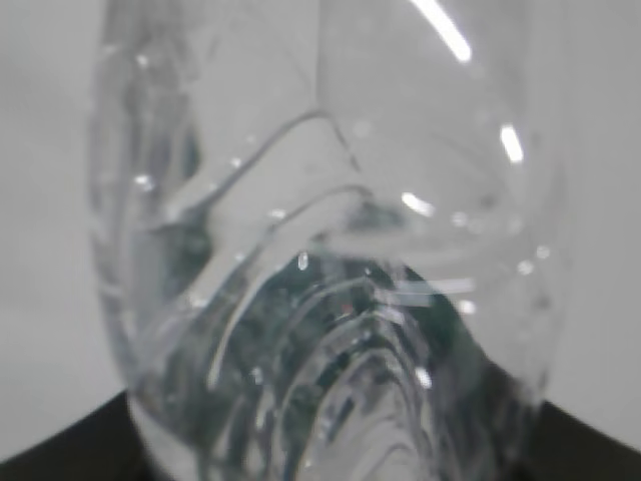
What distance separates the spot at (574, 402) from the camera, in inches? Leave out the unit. 13.3
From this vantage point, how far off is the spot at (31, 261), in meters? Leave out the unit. 0.301
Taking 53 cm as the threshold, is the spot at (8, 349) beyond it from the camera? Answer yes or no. No.
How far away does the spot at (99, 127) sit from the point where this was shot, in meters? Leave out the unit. 0.346
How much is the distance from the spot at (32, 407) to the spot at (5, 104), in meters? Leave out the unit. 0.181
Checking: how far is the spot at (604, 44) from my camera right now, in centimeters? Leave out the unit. 35.2
